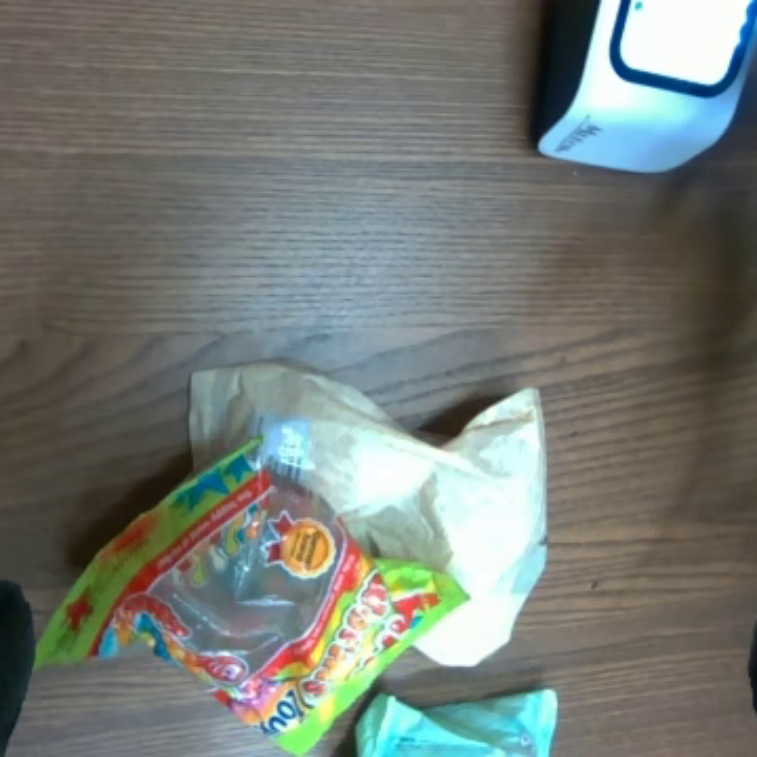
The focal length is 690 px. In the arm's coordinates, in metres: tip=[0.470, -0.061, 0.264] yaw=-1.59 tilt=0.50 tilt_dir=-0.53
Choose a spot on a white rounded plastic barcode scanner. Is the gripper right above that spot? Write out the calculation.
White rounded plastic barcode scanner: at (646, 55)
Going straight down, the gripper lands at: (253, 442)
Gap right in the picture: about 0.184 m
Gap up in the picture: about 0.187 m
Picture right, in the arm's axes = (cos(yaw), sin(yaw)) = (cos(-1.59), sin(-1.59)) = (-0.019, -1.000)
Picture up, in the arm's axes = (-sin(yaw), cos(yaw)) = (1.000, -0.019)
Move = gap right * picture right + gap up * picture up = 0.184 * (-0.019, -1.000) + 0.187 * (1.000, -0.019) = (0.184, -0.188) m
Goal = tip + move = (0.470, -0.061) + (0.184, -0.188) = (0.654, -0.249) m
Length of the move = sqrt(0.184^2 + (-0.188)^2) = 0.263 m
Lined up (within 0.02 m)? 0.263 >= 0.02, so no
